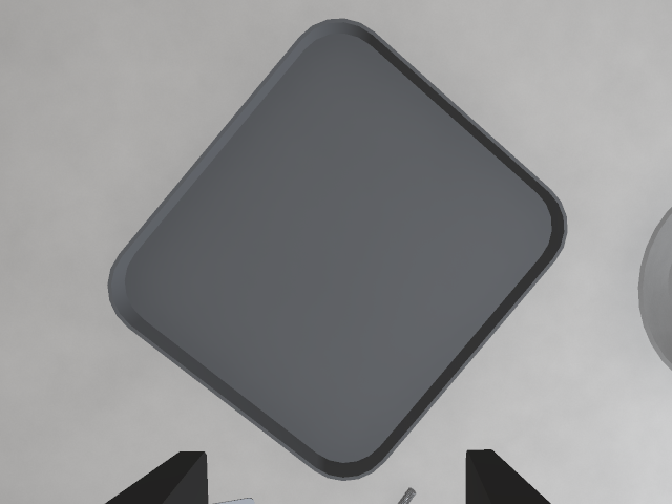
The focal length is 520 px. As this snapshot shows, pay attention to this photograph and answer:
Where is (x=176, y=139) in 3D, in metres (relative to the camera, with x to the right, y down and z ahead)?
(-0.096, -0.068, 0.321)

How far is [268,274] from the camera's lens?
1.063ft

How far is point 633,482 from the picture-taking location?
33.5 centimetres

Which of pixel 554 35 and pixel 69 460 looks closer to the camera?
pixel 554 35

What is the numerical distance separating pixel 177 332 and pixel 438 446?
18.2 cm

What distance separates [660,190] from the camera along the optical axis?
320mm

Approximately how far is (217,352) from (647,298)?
26.9 centimetres

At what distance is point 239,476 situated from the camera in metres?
0.337

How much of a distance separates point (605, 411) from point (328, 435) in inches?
7.28

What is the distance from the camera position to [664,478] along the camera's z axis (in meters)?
0.335

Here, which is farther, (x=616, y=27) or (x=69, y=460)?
(x=69, y=460)

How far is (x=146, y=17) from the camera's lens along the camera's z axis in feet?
1.036

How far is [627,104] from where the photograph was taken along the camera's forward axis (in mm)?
316

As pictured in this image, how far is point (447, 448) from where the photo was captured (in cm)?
33.5

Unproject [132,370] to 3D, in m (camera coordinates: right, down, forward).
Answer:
(-0.126, 0.074, 0.333)

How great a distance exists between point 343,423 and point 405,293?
0.304ft
